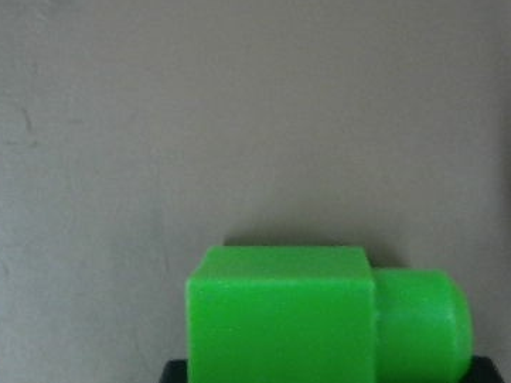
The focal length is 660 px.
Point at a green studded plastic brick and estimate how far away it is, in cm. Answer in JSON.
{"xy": [305, 332], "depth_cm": 13.3}
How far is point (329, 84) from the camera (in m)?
0.160
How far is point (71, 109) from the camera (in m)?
0.166
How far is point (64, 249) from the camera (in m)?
0.169
